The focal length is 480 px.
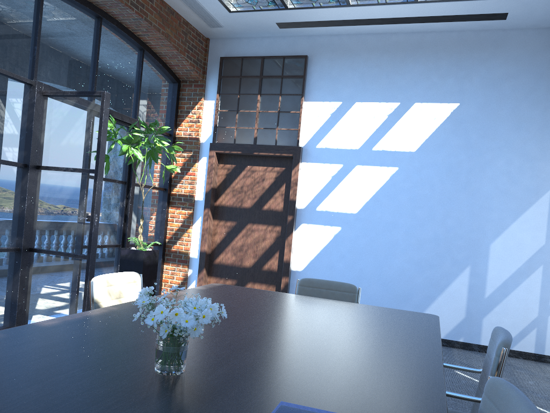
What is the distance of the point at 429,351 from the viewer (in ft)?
7.75

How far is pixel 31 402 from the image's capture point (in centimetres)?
135

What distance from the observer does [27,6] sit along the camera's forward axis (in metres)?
4.60

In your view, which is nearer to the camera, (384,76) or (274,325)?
(274,325)

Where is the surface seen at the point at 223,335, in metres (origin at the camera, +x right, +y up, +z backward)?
(-0.25, -0.53, -2.29)

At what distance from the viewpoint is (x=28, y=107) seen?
15.5 ft

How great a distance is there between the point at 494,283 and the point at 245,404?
5202 millimetres

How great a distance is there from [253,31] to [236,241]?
2.98 metres

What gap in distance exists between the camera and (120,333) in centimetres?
217

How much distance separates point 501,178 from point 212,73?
428 centimetres

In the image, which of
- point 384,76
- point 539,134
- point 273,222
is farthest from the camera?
point 273,222

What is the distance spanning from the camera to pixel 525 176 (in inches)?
228

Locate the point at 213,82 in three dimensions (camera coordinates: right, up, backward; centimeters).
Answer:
(-92, 214, -712)

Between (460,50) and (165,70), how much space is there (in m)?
4.00

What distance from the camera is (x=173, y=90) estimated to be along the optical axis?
7180 mm

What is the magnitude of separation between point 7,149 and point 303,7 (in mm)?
3725

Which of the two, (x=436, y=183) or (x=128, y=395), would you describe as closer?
(x=128, y=395)

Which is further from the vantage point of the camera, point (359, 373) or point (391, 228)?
point (391, 228)

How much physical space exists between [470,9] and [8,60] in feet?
16.2

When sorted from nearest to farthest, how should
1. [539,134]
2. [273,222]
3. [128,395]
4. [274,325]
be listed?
[128,395] → [274,325] → [539,134] → [273,222]

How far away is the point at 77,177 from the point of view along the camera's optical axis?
4665 millimetres

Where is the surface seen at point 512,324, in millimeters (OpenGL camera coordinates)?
(2892, -1197, -5790)

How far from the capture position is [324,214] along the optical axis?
258 inches
